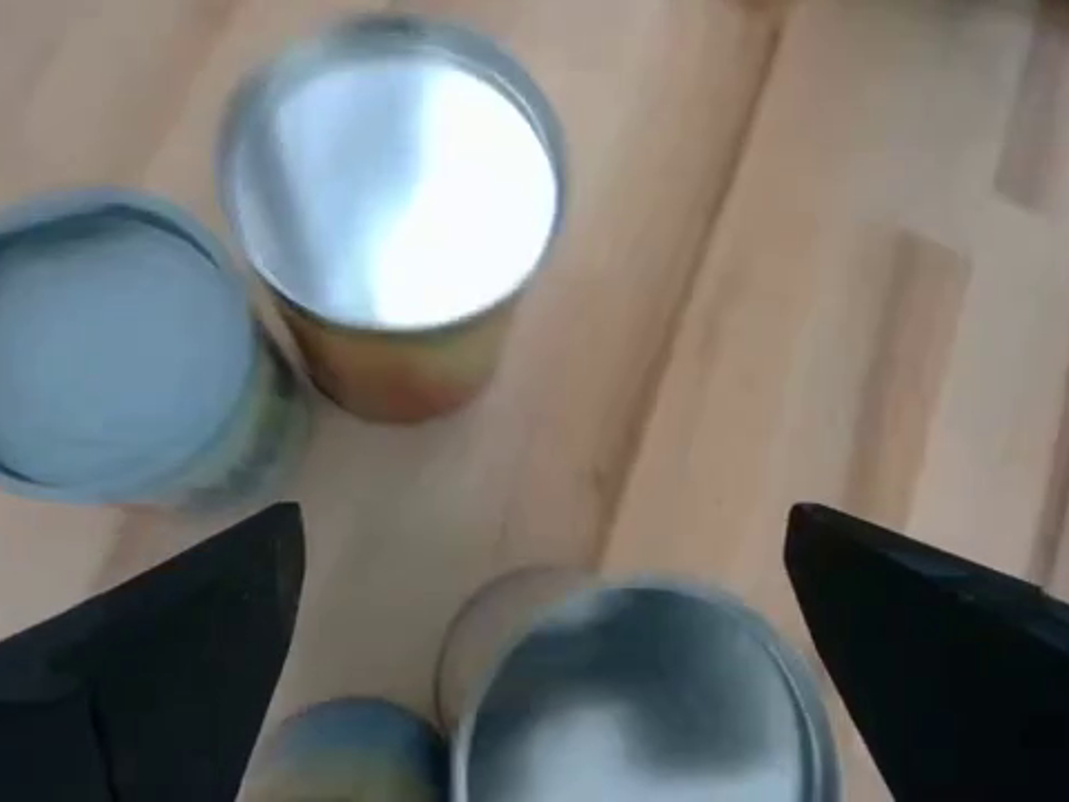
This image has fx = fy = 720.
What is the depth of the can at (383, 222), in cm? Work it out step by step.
Physical span: about 6.2 cm
Opposite edges: (267, 286), (557, 129)
Span in the image = sqrt((557 - 267)^2 + (286 - 129)^2) = 330 px
Depth = focal length * physical span / span in the image = 720 * 6.2 / 330 = 13.5 cm
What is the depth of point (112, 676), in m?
0.061
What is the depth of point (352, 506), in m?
0.220
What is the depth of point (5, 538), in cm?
20.8
